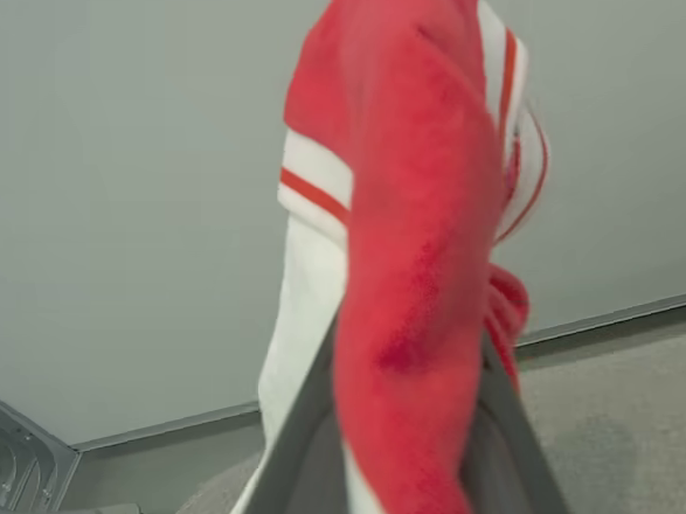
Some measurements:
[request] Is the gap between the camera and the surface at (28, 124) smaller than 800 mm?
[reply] Yep
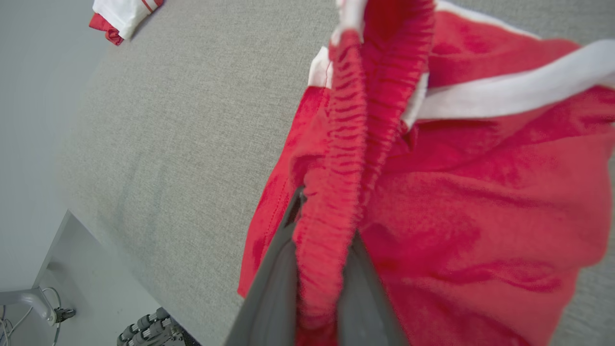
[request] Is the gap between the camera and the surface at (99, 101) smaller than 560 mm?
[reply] Yep
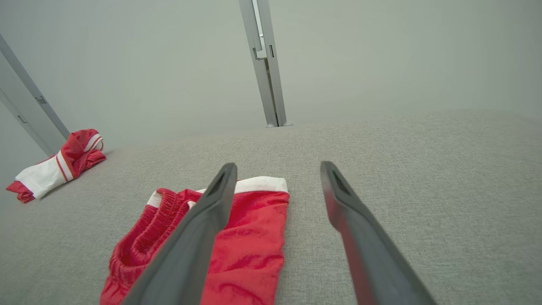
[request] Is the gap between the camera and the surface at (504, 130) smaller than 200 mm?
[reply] Nope
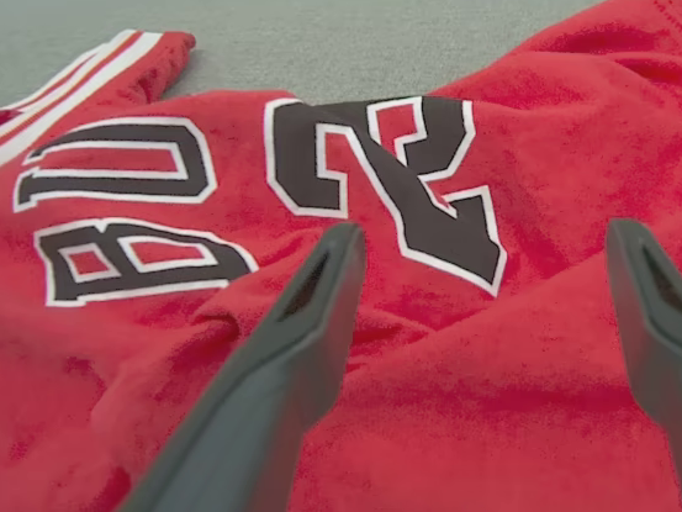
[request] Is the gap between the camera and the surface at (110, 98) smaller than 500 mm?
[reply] Yep
